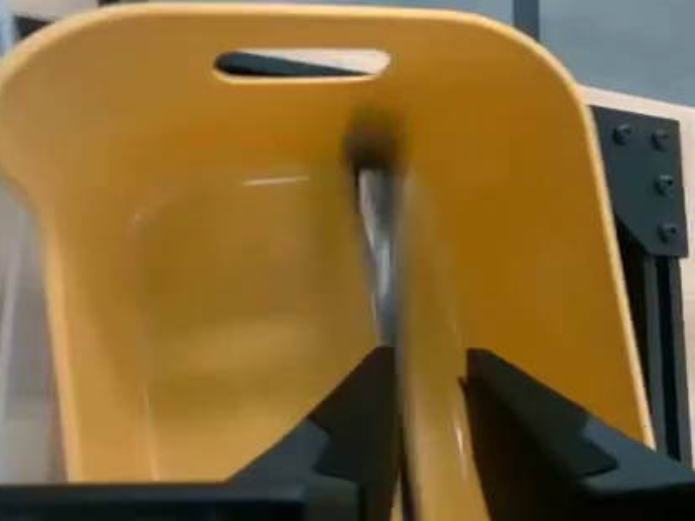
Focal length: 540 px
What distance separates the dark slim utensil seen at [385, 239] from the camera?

0.201 m

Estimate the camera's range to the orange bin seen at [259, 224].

0.196 m

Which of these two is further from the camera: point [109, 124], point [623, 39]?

point [623, 39]

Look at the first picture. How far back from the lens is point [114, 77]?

0.129 m

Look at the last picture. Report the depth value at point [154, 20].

0.117 m

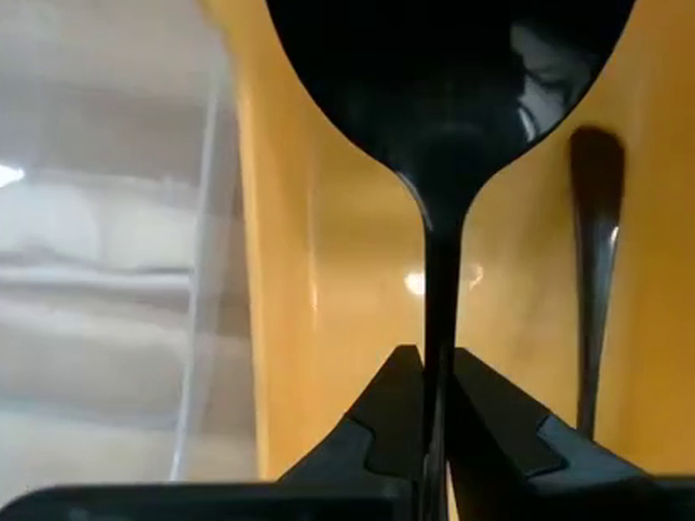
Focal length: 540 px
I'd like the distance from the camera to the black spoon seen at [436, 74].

0.078 m

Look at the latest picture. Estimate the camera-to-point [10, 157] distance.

0.186 m

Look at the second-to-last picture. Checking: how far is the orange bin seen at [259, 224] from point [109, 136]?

0.062 m

